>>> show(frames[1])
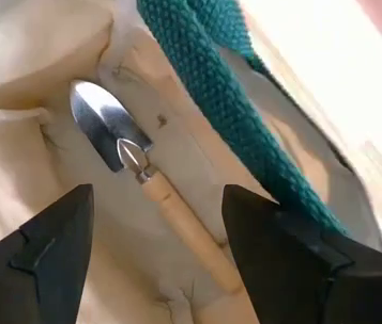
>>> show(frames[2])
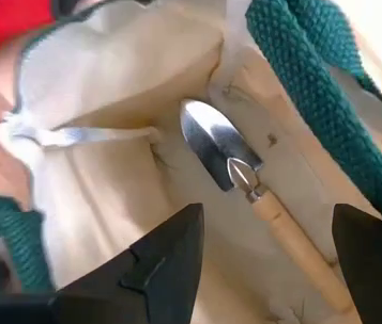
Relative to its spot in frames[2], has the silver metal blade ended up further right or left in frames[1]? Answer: left
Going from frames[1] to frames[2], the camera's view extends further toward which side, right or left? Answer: left
